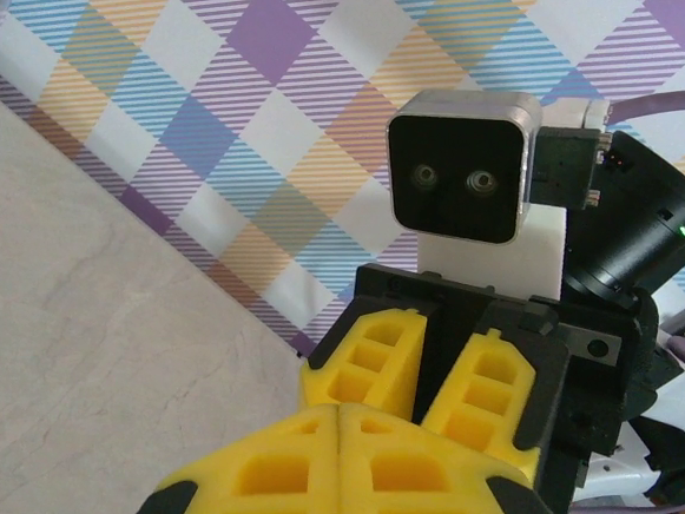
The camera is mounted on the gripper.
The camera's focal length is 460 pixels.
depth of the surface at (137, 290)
Around 547 mm.
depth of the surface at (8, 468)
Around 339 mm.
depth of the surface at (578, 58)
Around 550 mm.
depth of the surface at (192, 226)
Around 711 mm.
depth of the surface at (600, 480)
Around 398 mm.
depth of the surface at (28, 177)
Around 548 mm.
